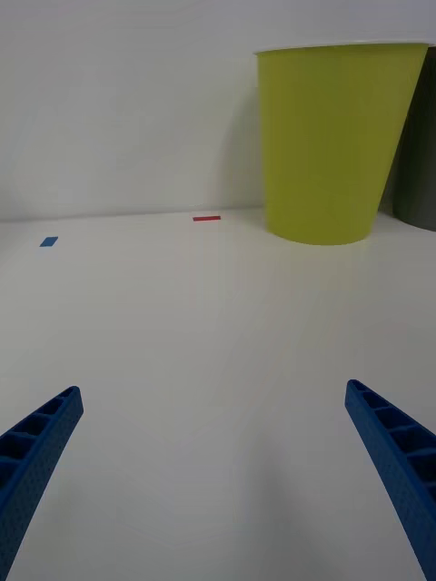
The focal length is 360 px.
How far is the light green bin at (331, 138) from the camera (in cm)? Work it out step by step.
True span ~ 22.8 cm
Opposite edges: (342, 46), (347, 242)
Span in the image = sqrt((347 - 342)**2 + (242 - 46)**2) = 196 px
Depth = focal length * true span / span in the image = 360 * 22.8 / 196 = 41.9 cm
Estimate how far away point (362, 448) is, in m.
0.223
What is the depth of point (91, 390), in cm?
27.2
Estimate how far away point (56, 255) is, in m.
0.486
